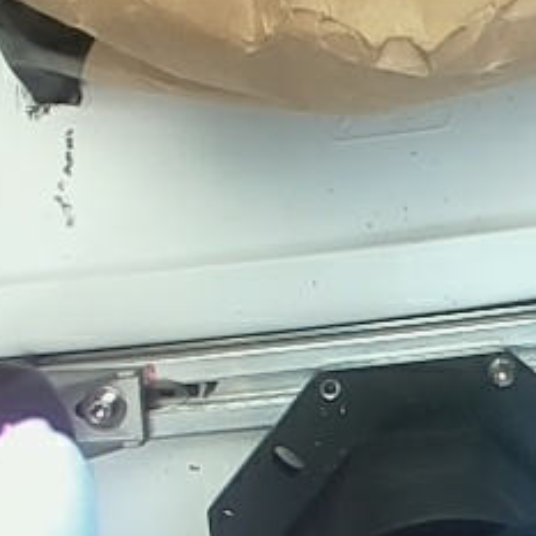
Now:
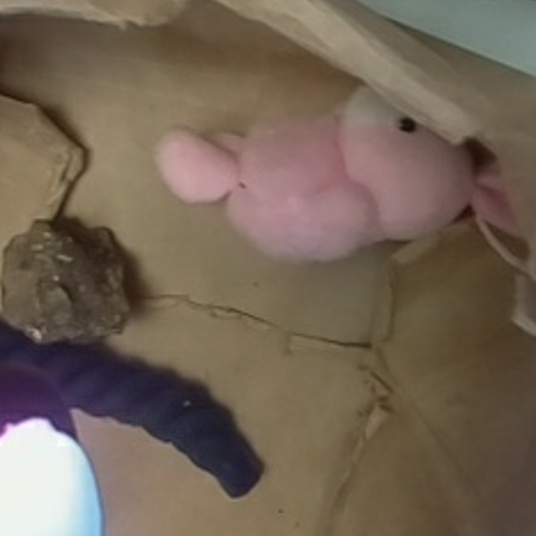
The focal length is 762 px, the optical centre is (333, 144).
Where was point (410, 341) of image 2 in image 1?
out of view
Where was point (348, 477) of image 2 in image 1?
out of view
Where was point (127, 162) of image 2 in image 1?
out of view
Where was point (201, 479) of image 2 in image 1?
out of view
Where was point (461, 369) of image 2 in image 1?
out of view
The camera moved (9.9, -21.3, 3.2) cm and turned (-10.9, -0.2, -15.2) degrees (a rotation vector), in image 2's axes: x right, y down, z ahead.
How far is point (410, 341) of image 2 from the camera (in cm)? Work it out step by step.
Same point in image 1: out of view, so can't triangulate
Estimated depth ≈ 21.4 cm
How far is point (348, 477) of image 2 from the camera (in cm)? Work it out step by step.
Same point in image 1: out of view, so can't triangulate
Estimated depth ≈ 22.0 cm
